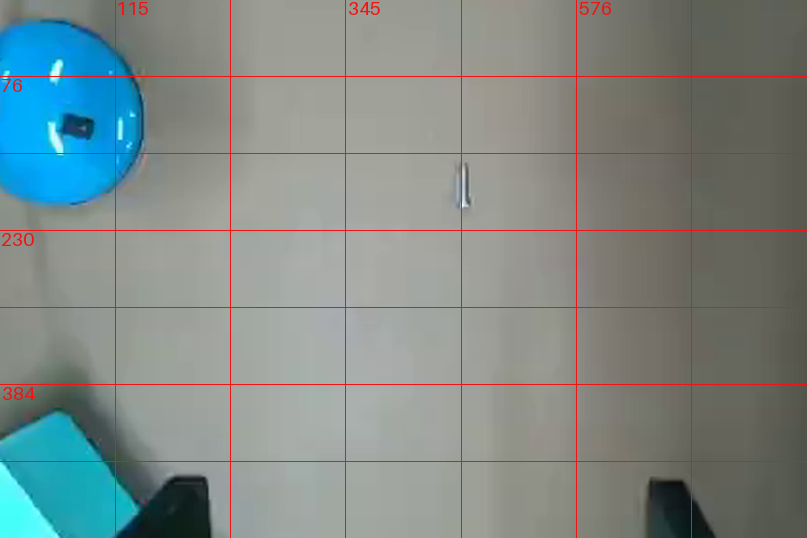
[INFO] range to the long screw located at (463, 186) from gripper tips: 44.0 cm
